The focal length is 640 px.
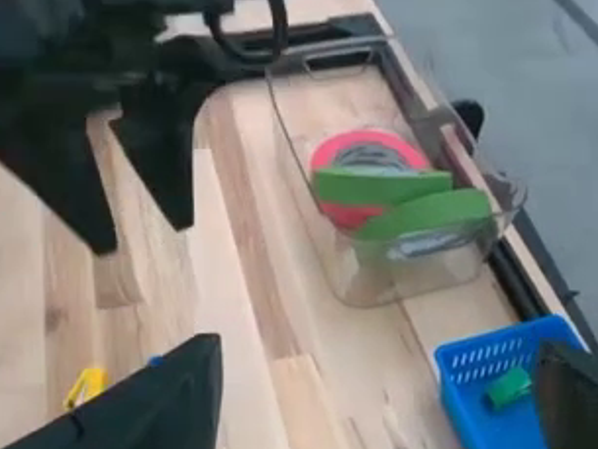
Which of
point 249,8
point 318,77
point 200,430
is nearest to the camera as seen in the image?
point 200,430

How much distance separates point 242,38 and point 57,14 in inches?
21.38

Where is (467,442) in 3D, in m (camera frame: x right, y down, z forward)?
(0.125, 0.161, 0.460)

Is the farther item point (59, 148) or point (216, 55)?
point (216, 55)

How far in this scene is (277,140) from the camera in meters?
0.706

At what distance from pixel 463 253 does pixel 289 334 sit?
16.4 cm

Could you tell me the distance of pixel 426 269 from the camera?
0.542m

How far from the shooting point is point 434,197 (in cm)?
48.8

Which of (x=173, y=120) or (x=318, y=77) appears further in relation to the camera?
(x=318, y=77)

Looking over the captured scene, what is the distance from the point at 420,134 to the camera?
706 millimetres

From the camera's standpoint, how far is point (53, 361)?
52.3 centimetres

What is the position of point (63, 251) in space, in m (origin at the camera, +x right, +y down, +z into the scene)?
(-0.218, 0.026, 0.597)

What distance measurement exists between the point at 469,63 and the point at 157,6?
2.157 meters

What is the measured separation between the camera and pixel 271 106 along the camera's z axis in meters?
0.742

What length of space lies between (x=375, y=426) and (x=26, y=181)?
32.5 cm

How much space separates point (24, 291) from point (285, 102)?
351mm

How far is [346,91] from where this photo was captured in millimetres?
761

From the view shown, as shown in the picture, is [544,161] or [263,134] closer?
[263,134]

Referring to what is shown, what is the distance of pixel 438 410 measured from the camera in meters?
0.499

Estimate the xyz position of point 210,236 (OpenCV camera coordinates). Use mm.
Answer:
(-84, 12, 613)

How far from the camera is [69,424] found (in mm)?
73

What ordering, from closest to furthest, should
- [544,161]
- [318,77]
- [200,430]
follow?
[200,430] < [318,77] < [544,161]

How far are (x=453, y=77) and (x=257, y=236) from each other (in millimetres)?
1789
